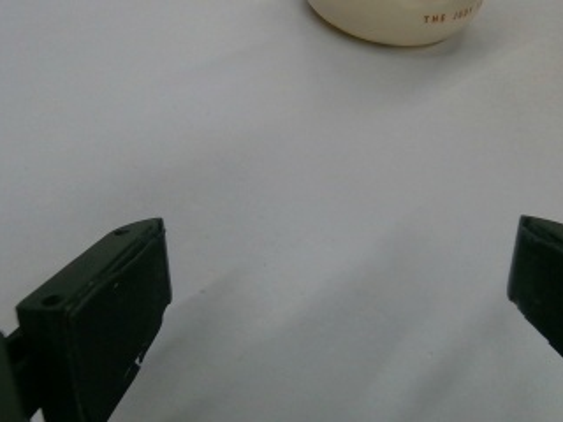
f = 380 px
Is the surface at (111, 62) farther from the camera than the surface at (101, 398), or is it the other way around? The surface at (111, 62).
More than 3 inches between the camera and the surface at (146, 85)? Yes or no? Yes.
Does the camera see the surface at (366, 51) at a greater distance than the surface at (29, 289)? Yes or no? Yes.
